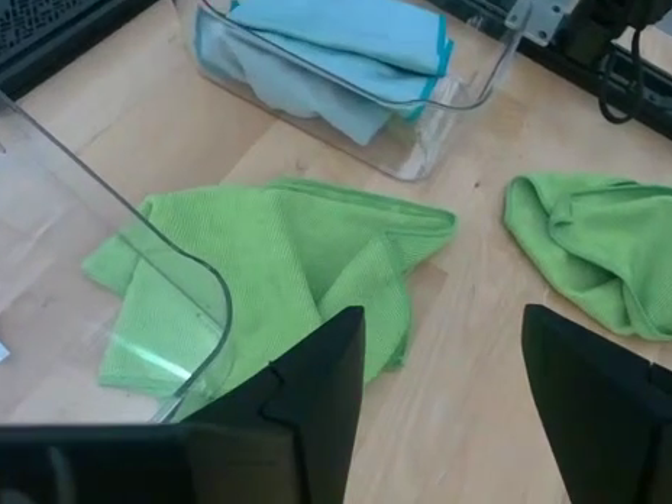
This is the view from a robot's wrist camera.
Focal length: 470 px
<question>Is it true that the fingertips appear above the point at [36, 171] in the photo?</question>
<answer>No.</answer>
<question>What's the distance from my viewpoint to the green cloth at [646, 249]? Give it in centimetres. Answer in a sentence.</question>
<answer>The camera depth at the green cloth at [646, 249] is 37.9 centimeters.</answer>
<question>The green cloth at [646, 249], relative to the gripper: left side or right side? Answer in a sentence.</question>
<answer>To bring the tool in line with the green cloth at [646, 249], nudge it right.</answer>
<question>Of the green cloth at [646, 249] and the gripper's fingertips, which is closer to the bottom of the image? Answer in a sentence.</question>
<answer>The gripper's fingertips are closer to the bottom edge than the green cloth at [646, 249].</answer>
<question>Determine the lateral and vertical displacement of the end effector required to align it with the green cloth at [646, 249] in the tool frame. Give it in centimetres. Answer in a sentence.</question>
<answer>To line the gripper up with the green cloth at [646, 249] in its own frame, it should move 18.7 centimeters right and 7.5 centimeters down.</answer>
